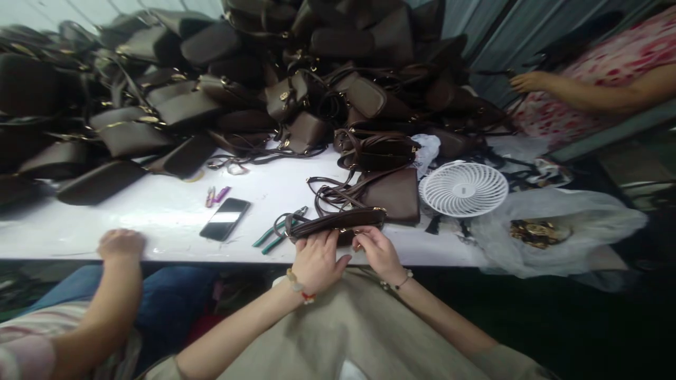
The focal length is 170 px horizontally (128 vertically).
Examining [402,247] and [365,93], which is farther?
[365,93]

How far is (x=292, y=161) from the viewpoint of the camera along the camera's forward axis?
24.56 inches

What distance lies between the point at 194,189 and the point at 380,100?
0.685 meters

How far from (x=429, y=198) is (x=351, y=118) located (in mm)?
403

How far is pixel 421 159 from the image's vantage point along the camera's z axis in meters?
0.539

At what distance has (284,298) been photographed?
0.858ft

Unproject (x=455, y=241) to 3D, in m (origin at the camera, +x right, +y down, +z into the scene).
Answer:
(0.332, 0.182, 0.444)

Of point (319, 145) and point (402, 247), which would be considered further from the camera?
point (319, 145)

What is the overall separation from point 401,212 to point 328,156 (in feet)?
1.218

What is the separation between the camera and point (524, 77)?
1.799 ft

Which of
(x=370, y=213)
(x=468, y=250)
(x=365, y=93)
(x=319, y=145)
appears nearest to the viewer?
(x=370, y=213)

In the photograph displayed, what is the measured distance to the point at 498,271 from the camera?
38.9cm

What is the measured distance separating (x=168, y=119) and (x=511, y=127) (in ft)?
4.154

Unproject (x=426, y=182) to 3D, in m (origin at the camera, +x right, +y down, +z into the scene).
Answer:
(0.223, -0.023, 0.387)

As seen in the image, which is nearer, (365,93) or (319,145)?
(365,93)

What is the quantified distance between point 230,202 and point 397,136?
55.0 centimetres

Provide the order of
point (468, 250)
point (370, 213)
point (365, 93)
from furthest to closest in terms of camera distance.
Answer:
point (365, 93) → point (468, 250) → point (370, 213)

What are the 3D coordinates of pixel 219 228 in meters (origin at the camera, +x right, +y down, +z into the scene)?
(-0.320, 0.146, 0.484)

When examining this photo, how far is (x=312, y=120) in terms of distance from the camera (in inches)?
21.93

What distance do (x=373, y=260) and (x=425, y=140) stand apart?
50.2 centimetres

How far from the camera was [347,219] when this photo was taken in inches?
13.20

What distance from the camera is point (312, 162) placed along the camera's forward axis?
622 millimetres

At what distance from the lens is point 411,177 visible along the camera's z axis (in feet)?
1.531
